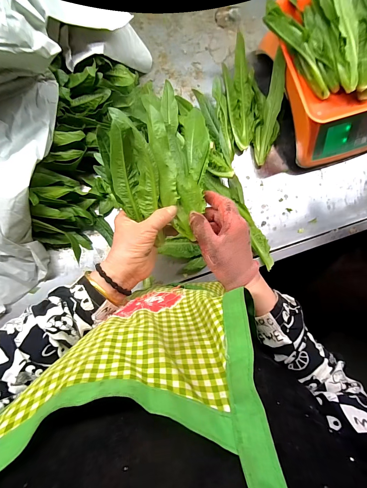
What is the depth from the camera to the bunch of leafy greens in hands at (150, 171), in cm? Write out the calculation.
Edge pixels: (145, 86), (194, 241)
Real size across the line of sight ≈ 21.0 cm
Size in pixels = √((194 − 145)² + (241 − 86)²) = 163 px
Focal length ≈ 250 px
Distance = focal length × real size / size in pixels = 250 × 21.0 / 163 = 32.2 cm
